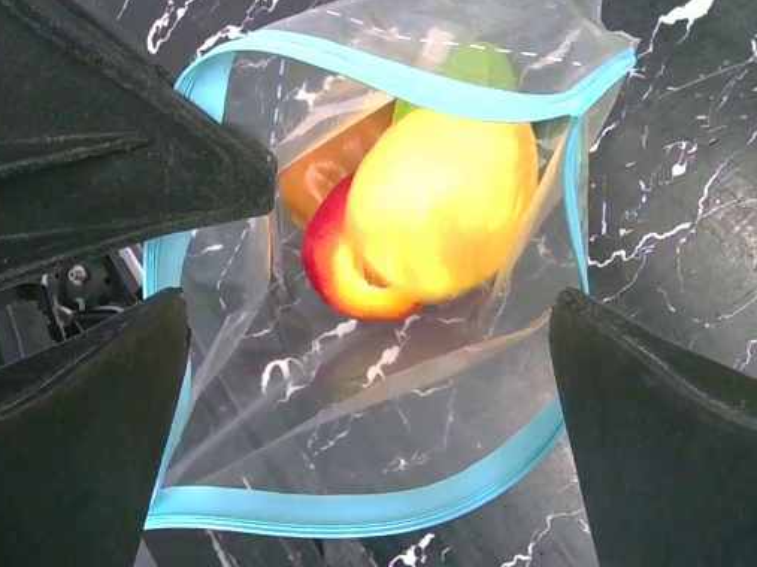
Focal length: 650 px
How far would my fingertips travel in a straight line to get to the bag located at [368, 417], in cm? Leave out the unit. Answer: 26.9
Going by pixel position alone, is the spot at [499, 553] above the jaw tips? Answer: no
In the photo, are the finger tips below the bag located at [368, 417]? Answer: no
